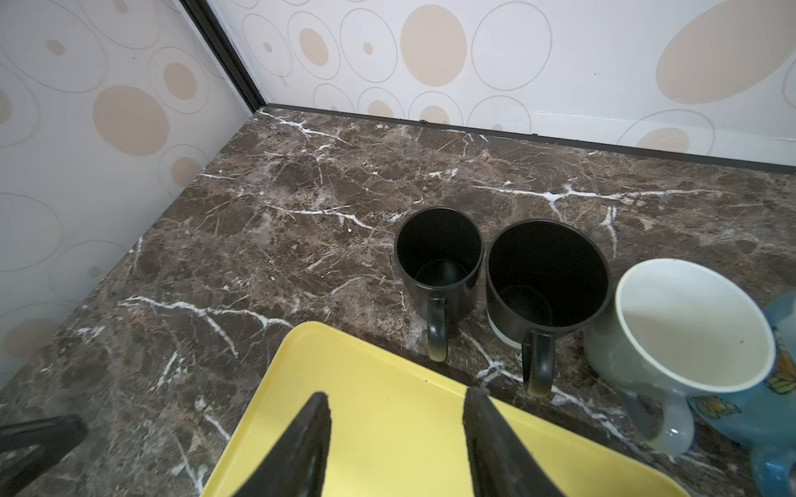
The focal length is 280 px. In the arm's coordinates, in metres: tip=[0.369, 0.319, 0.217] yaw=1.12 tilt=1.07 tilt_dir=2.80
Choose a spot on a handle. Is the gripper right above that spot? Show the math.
Handle: at (537, 344)
Where the gripper would land: (436, 430)
Offset right in the picture: about 0.082 m
Offset up in the picture: about 0.044 m
Picture right, in the arm's axes = (cos(yaw), sin(yaw)) = (cos(1.12), sin(1.12)) = (0.436, 0.900)
Picture up, in the arm's axes = (-sin(yaw), cos(yaw)) = (-0.900, 0.436)
Move = offset right * picture right + offset up * picture up = 0.082 * (0.436, 0.900) + 0.044 * (-0.900, 0.436) = (-0.004, 0.093) m
New position = tip + move = (0.369, 0.319) + (-0.004, 0.093) = (0.365, 0.412) m
Length of the move = sqrt((-0.004)^2 + 0.093^2) = 0.093 m
Lined up (within 0.02 m)? 0.093 >= 0.02, so no
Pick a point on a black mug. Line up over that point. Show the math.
Black mug: at (438, 240)
Where the gripper would land: (436, 430)
Offset right in the picture: about 0.020 m
Offset up in the picture: about 0.162 m
Picture right, in the arm's axes = (cos(yaw), sin(yaw)) = (cos(1.12), sin(1.12)) = (0.436, 0.900)
Picture up, in the arm's axes = (-sin(yaw), cos(yaw)) = (-0.900, 0.436)
Move = offset right * picture right + offset up * picture up = 0.020 * (0.436, 0.900) + 0.162 * (-0.900, 0.436) = (-0.137, 0.089) m
New position = tip + move = (0.369, 0.319) + (-0.137, 0.089) = (0.232, 0.408) m
Length of the move = sqrt((-0.137)^2 + 0.089^2) = 0.163 m
Lined up to begin with (within 0.02 m)? 0.163 >= 0.02, so no
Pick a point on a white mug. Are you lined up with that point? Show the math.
White mug: at (681, 338)
Where the gripper would land: (436, 430)
Offset right in the picture: about 0.193 m
Offset up in the picture: about 0.050 m
Picture right, in the arm's axes = (cos(yaw), sin(yaw)) = (cos(1.12), sin(1.12)) = (0.436, 0.900)
Picture up, in the arm's axes = (-sin(yaw), cos(yaw)) = (-0.900, 0.436)
Move = offset right * picture right + offset up * picture up = 0.193 * (0.436, 0.900) + 0.050 * (-0.900, 0.436) = (0.039, 0.196) m
New position = tip + move = (0.369, 0.319) + (0.039, 0.196) = (0.408, 0.515) m
Length of the move = sqrt(0.039^2 + 0.196^2) = 0.200 m
Lined up (within 0.02 m)? 0.200 >= 0.02, so no
